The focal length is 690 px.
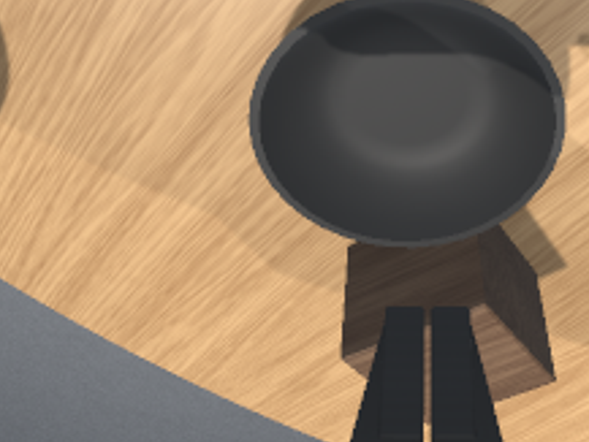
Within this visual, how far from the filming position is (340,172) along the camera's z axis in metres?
0.225

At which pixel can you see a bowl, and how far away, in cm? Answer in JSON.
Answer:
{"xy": [408, 117], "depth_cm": 21.4}

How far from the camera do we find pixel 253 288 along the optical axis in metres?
0.288

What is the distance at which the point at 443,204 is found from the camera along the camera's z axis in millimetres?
223

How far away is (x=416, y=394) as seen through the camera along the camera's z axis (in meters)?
0.099

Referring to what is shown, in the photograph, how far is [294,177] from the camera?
21.7 cm

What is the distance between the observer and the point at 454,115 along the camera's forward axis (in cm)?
21.1

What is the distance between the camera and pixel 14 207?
274mm

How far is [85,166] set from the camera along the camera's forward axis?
0.253 metres

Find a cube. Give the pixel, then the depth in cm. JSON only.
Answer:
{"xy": [454, 280], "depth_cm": 21.3}
